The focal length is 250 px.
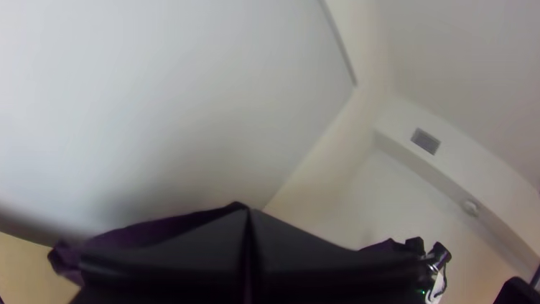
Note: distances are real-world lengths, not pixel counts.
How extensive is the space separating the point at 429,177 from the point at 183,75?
1.962 m

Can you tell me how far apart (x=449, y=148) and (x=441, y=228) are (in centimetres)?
67.3

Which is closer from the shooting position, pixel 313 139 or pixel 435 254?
pixel 435 254

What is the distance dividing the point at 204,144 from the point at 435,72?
1434 millimetres

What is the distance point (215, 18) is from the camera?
2.157ft

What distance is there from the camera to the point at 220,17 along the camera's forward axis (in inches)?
26.17

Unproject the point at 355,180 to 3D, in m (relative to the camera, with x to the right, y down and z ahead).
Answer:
(0.739, 0.240, 2.052)

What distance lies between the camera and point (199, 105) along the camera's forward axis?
2.546 ft

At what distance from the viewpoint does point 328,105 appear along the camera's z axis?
1242 millimetres

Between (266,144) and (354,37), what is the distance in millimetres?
707

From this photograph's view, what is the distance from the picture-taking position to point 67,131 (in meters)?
0.517

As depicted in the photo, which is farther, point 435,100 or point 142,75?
point 435,100

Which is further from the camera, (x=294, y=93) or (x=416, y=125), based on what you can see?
(x=416, y=125)

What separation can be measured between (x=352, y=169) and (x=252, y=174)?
106.6 centimetres

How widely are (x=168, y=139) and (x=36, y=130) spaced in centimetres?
43.3

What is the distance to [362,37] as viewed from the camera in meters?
1.158

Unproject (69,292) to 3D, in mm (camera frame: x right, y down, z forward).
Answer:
(-488, 355, 387)

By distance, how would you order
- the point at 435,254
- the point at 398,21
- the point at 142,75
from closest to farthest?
the point at 435,254, the point at 142,75, the point at 398,21

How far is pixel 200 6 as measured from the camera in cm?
60.6

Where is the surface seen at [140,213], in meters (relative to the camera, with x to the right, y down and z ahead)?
(-0.481, 0.234, 0.816)

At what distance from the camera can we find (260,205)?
1281mm

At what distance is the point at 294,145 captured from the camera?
3.972ft

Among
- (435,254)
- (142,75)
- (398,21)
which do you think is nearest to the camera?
(435,254)
